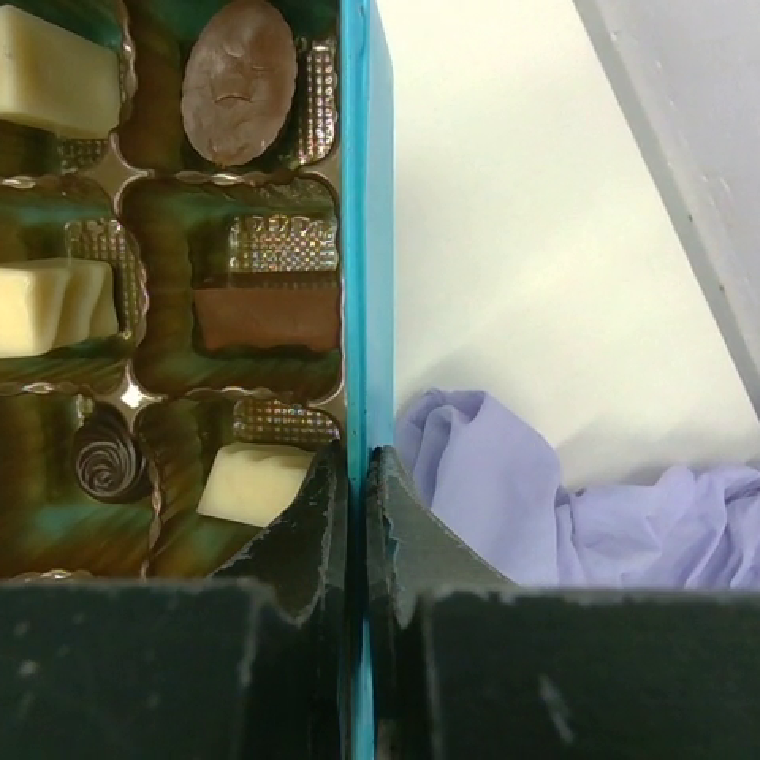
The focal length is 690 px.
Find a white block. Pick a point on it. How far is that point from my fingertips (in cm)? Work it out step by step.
Where the fingertips would meet: pixel (359, 459), depth: about 15.0 cm
White block: pixel (255, 478), depth: about 15.8 cm
Forward = object depth - fingertip depth = 15.8 - 15.0 = 0.8 cm
Right of the fingertips: about -2.4 cm
Down from the fingertips: about 0.6 cm
Distance = sqrt(forward^2 + right^2 + down^2) = sqrt(0.8^2 + (-2.4)^2 + 0.6^2) = 2.6 cm
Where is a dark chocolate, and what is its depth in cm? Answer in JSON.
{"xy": [243, 59], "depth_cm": 15.0}
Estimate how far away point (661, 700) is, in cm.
3.1
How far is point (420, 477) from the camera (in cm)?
30.7
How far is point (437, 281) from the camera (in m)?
0.342
